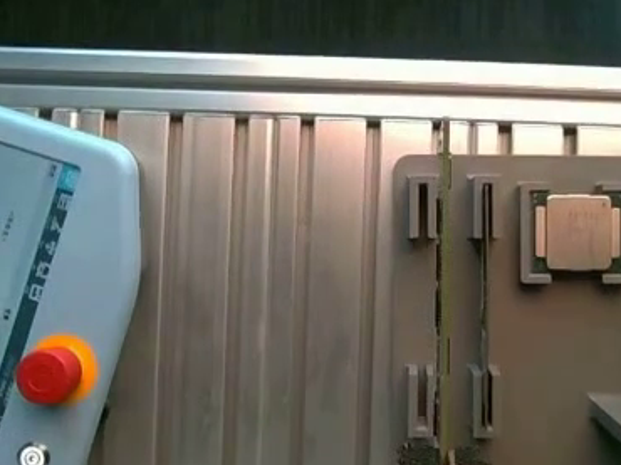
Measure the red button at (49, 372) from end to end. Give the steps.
Real span ≈ 2.9 cm
Endpoints: (49, 348), (49, 405)
Span in the image = 405 − 348 = 57 px
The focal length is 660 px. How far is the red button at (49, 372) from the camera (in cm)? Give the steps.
Distance from the camera = focal length × real span / span in the image = 660 × 2.9 / 57 = 33.6 cm
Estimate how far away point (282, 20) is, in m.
1.254
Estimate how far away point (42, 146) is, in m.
0.356
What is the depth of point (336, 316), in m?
0.395
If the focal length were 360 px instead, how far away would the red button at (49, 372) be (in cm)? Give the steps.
Distance from the camera = focal length × real span / span in the image = 360 × 2.9 / 57 = 18.3 cm
